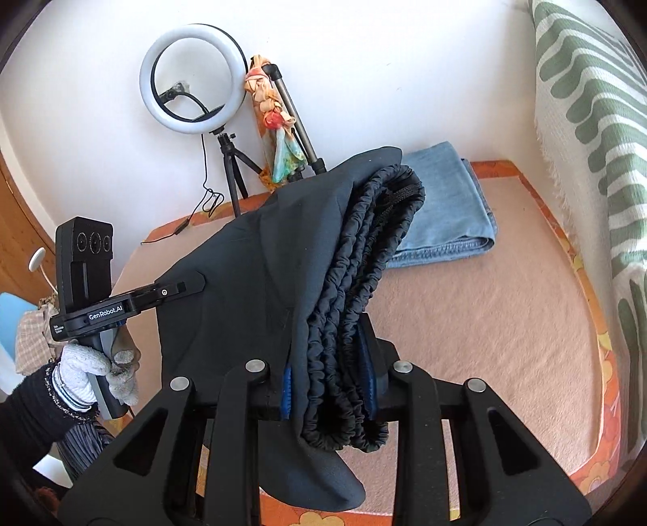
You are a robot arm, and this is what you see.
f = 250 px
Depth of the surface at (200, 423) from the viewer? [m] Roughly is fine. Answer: 0.06 meters
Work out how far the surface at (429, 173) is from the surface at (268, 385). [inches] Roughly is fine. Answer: 17 inches
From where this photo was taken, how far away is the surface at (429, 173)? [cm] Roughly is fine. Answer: 39 centimeters
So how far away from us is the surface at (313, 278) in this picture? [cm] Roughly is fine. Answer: 10 centimeters
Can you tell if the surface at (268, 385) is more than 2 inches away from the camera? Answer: yes
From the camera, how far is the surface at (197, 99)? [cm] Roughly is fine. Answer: 38 centimeters
